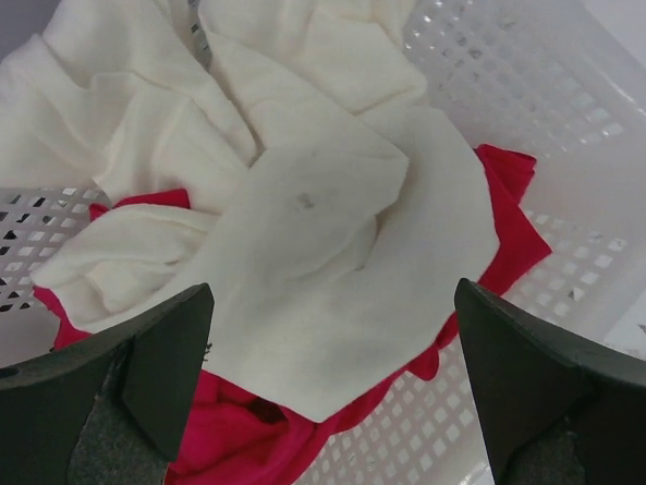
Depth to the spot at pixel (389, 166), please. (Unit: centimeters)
Approximately 20.1 centimeters.
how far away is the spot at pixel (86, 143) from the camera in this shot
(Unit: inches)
Maybe 7.8 inches.
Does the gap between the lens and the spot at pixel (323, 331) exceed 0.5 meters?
nope
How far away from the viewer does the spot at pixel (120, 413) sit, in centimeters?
8.8 centimeters.
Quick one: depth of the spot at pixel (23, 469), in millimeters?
Approximately 64 millimeters.
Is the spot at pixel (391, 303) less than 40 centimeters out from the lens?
yep
